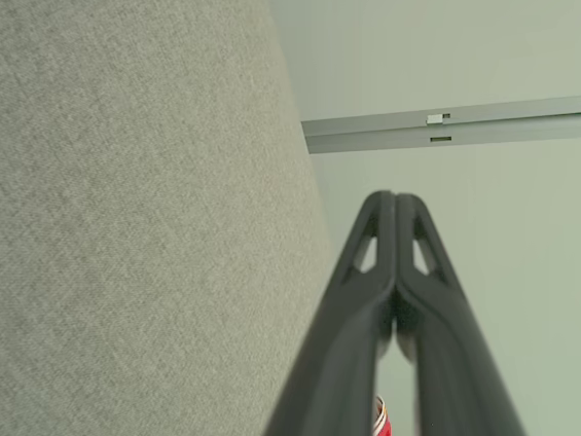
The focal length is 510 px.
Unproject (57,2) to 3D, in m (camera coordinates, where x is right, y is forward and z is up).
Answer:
(-0.079, 0.179, 0.074)

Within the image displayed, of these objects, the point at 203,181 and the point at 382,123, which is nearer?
the point at 203,181

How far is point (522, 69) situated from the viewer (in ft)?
2.199

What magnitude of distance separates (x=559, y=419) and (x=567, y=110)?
0.795 m

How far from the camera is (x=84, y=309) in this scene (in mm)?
194

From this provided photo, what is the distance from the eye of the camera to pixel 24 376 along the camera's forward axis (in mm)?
172

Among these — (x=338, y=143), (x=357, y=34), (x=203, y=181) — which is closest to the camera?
(x=203, y=181)

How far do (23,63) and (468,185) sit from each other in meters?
0.743

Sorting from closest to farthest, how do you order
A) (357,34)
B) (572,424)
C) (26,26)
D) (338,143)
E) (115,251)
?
(26,26)
(115,251)
(357,34)
(338,143)
(572,424)

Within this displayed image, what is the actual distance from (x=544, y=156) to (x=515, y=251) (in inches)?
7.87

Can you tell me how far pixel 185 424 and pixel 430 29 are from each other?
1.957 ft

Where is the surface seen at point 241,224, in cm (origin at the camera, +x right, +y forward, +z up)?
(-2.8, 30.4, -0.3)

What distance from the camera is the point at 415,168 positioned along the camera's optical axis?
80.5 cm

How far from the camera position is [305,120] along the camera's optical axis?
78.7 centimetres

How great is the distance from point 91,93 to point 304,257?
0.248 meters

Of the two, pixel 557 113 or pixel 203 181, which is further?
pixel 557 113

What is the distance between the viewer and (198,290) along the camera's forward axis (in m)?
0.261

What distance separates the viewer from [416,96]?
72.6cm

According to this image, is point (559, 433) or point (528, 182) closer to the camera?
point (528, 182)

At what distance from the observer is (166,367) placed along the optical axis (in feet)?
0.777

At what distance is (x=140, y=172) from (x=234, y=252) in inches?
3.57

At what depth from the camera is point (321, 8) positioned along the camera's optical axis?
67.2 centimetres

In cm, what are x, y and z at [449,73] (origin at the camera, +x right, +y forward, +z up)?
(23.1, 69.6, 21.2)
